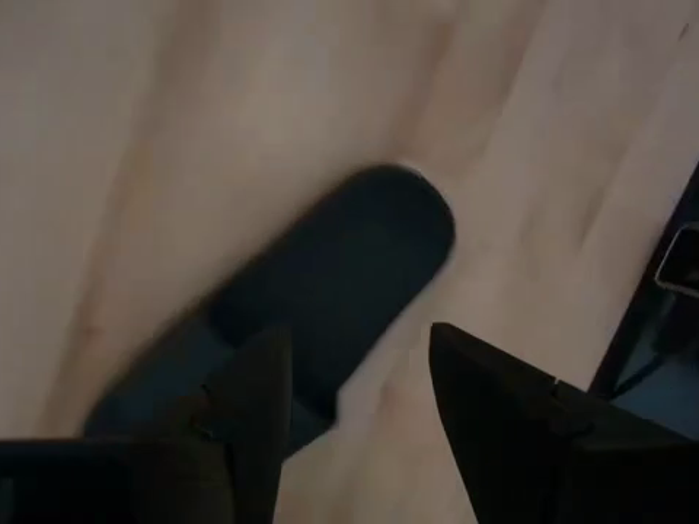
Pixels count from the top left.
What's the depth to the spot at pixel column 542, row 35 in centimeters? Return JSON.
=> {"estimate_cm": 28.4}
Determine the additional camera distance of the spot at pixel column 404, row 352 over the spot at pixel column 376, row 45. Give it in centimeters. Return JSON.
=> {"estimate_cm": 4.3}
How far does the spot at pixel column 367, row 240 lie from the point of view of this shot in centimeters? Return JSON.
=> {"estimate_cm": 25.1}
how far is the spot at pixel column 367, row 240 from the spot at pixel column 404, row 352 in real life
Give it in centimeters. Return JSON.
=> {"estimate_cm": 8.8}
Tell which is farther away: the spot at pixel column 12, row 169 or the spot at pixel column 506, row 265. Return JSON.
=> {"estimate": "spot at pixel column 506, row 265"}
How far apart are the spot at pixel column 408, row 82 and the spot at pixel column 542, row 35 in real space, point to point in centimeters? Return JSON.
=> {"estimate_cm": 8.8}
